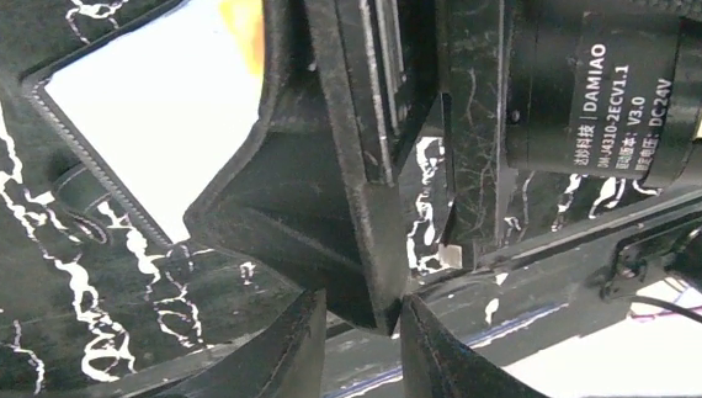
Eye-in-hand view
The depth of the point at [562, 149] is 11.9 cm.
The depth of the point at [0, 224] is 24.4 cm.
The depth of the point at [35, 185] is 24.2 cm.
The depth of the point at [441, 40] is 10.9 cm.
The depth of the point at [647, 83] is 10.5 cm.
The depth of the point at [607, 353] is 56.7 cm.
